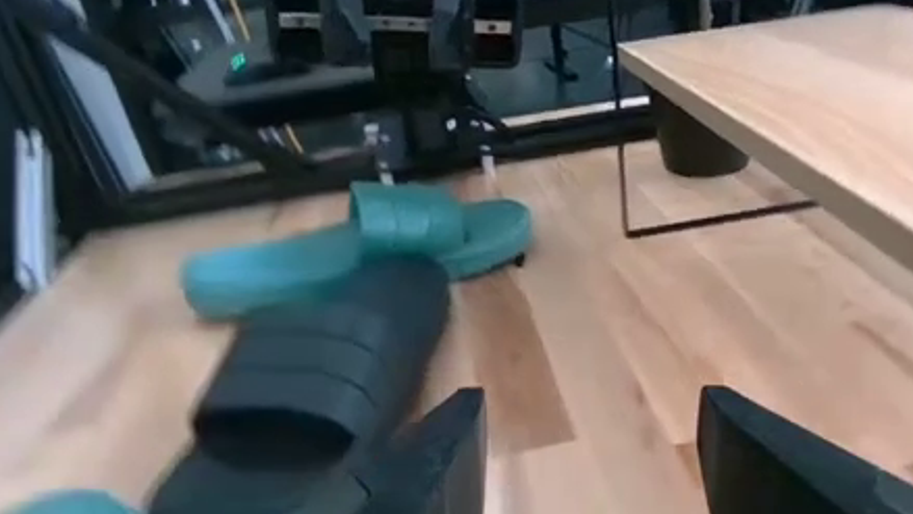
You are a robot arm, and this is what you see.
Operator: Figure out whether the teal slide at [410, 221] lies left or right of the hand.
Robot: Left
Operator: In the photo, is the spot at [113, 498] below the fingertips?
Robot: Yes
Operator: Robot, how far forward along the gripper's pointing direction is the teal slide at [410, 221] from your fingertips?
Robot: Roughly 37.7 cm
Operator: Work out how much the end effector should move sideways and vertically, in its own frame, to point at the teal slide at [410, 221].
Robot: Left 10.2 cm, then down 6.2 cm
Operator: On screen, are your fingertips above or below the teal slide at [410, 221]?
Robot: Below
